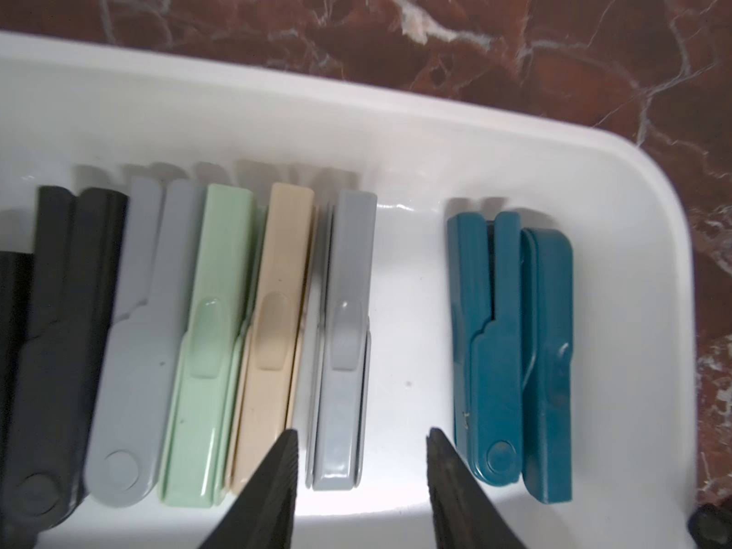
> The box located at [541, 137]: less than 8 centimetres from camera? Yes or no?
no
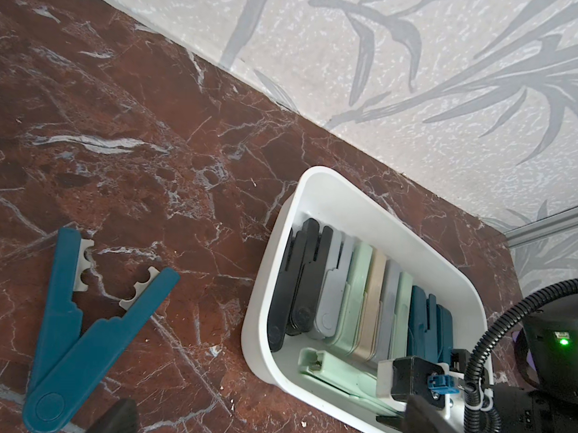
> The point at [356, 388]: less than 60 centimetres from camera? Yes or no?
yes
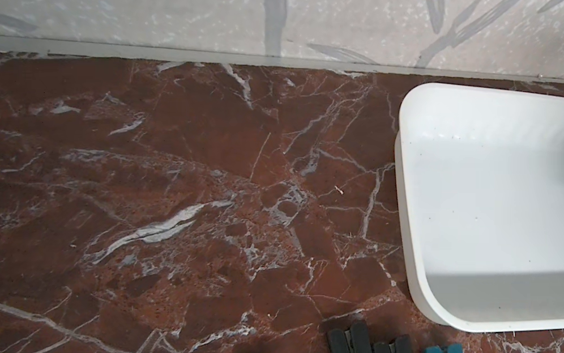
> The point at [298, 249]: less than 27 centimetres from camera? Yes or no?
no
